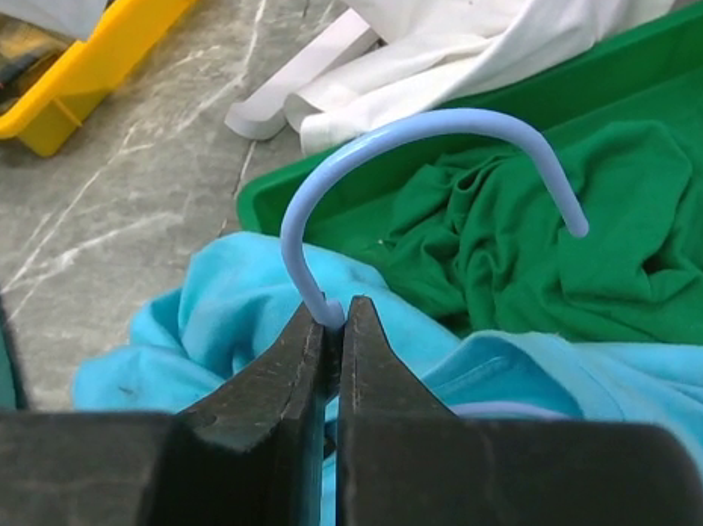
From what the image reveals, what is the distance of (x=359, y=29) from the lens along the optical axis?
1.519 feet

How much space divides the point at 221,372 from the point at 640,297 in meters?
0.218

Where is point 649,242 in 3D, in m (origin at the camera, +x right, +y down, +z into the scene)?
(0.133, -0.009, 0.262)

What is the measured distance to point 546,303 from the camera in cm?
28.5

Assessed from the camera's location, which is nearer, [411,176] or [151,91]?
[411,176]

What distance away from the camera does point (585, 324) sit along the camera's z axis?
278mm

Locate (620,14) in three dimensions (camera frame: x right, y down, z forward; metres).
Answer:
(0.177, -0.164, 0.380)

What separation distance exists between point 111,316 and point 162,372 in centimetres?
10.3

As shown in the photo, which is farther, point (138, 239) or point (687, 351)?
point (138, 239)

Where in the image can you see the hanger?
[446,124]

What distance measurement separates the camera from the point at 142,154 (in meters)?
0.471

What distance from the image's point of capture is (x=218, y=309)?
0.321 meters

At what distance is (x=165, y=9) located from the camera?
0.505 metres

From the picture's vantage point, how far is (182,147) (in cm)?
46.8

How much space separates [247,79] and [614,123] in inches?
11.90

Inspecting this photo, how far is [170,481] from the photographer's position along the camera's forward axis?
0.035 meters

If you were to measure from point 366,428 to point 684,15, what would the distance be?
0.430 meters
